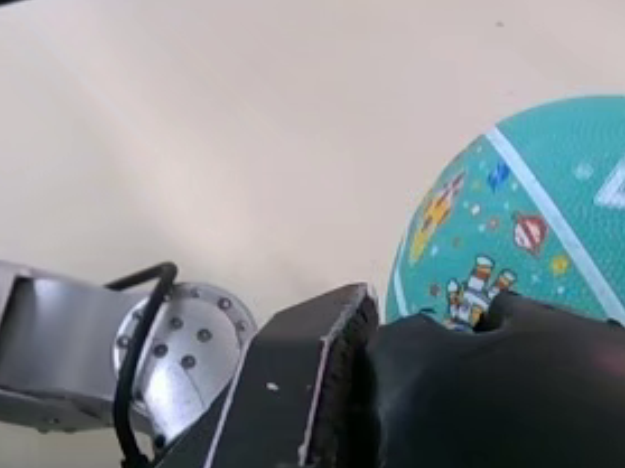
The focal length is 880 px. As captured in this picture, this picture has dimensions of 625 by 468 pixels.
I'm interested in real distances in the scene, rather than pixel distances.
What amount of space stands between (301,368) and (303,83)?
0.573m

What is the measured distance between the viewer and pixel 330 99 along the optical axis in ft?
2.016

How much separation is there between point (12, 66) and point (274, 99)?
8.64 inches

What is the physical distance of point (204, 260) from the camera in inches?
20.25

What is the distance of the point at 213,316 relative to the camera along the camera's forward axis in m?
0.360

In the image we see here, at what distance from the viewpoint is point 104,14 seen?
74.8 centimetres

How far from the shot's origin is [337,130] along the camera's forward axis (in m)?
0.587

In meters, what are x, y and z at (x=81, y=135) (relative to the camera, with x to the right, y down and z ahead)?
(-0.155, -0.068, 0.625)

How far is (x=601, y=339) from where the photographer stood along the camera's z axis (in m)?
0.078

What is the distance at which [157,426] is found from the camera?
339 mm

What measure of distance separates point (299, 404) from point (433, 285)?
241 mm

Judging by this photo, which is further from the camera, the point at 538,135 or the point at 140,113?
the point at 140,113

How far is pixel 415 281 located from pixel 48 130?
39.5 cm

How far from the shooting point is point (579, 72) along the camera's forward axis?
1.960 ft

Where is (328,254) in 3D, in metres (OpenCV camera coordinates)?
(0.011, 0.011, 0.501)

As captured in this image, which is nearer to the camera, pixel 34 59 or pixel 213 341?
pixel 213 341

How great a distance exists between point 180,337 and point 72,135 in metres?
0.314

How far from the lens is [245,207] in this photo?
0.544 m

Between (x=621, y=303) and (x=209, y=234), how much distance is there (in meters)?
0.311

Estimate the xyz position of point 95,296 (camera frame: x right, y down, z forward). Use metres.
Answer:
(-0.087, 0.025, 0.371)
